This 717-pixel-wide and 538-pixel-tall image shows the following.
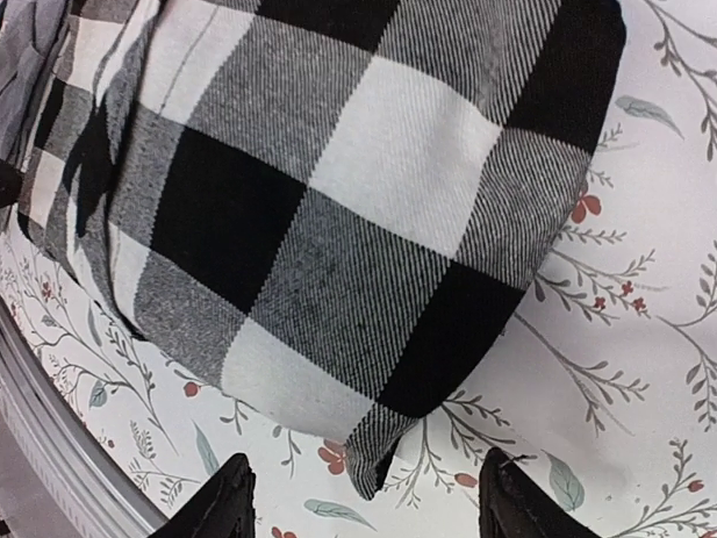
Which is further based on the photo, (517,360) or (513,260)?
(517,360)

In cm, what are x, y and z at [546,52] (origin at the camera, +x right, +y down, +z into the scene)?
(4.4, -5.1, 7.6)

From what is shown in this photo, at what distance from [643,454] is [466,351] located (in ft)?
0.259

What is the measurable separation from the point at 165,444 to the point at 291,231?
157 mm

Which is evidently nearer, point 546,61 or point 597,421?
point 546,61

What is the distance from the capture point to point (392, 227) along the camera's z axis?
9.1cm

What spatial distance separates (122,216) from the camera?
0.359ft

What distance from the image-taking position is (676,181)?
92 mm

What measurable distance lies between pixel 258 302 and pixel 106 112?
85mm

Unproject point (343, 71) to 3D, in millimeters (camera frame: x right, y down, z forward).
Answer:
(-4, -49, 91)

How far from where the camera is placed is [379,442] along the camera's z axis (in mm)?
101

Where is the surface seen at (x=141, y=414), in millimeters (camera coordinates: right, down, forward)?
(-120, 80, 186)

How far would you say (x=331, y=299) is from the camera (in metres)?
0.096

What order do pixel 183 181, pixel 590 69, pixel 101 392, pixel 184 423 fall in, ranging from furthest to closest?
pixel 101 392 > pixel 184 423 > pixel 183 181 > pixel 590 69

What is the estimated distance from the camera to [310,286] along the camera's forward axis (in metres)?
0.097

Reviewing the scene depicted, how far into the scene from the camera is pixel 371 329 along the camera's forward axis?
94 mm

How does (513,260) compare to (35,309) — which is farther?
(35,309)

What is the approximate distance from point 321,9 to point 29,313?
31.9 cm

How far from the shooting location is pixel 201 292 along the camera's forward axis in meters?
0.106

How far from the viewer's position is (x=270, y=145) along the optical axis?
9.6cm

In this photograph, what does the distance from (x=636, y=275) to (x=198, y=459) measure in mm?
200

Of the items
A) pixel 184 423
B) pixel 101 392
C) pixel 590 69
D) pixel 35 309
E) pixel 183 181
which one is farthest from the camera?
pixel 35 309

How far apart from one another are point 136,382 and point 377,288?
0.542 feet
